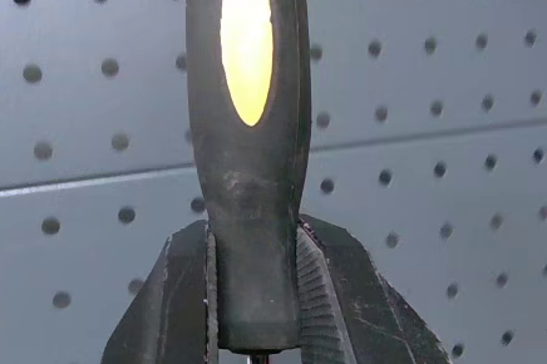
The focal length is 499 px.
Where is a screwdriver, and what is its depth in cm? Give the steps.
Position in the image: (247, 75)
Edge pixels: (202, 193), (302, 190)
Size in the image = √((302 - 202)² + (193 - 190)²) = 100 px
True size ≈ 1.9 cm
Distance from the camera = focal length × true size / size in the image = 499 × 1.9 / 100 = 9.5 cm
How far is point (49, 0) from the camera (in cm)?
16.7
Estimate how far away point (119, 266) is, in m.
0.176
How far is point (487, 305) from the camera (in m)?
0.210
